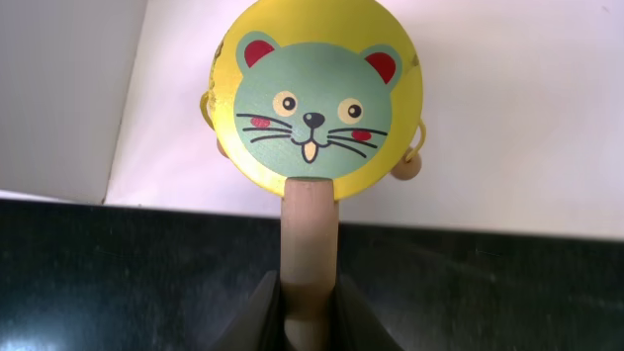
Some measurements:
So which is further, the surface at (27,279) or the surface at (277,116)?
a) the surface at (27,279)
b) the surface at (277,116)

a

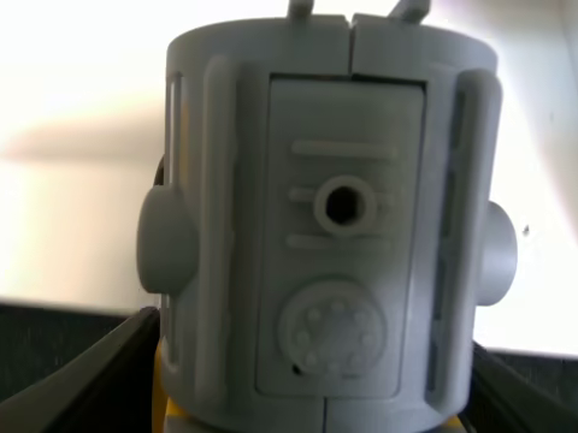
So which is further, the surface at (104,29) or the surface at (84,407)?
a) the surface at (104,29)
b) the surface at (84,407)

a

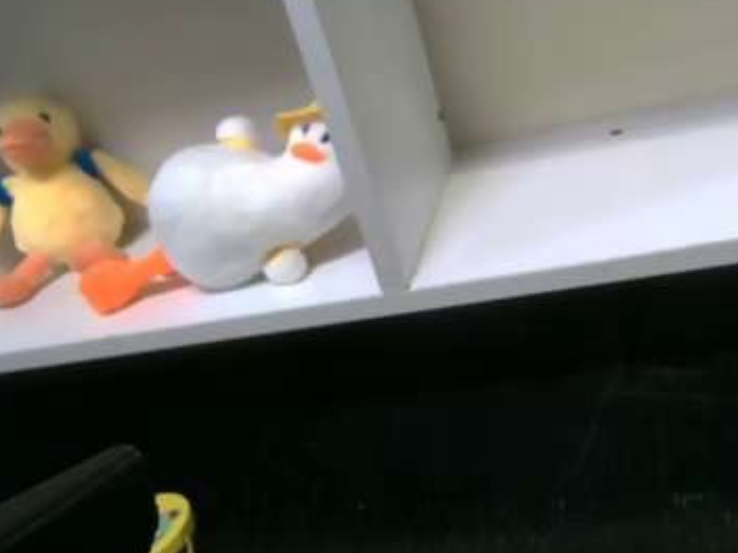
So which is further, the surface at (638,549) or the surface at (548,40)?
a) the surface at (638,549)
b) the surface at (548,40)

b

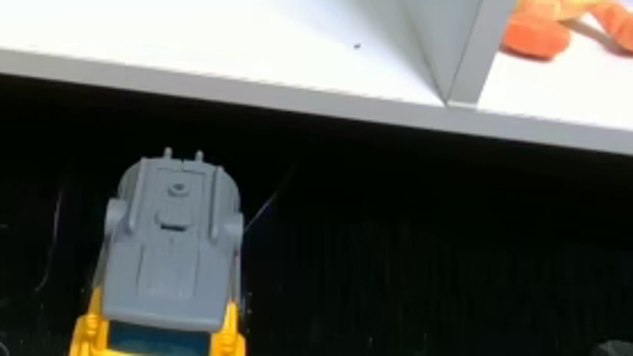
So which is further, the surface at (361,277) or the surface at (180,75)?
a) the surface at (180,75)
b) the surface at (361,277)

b

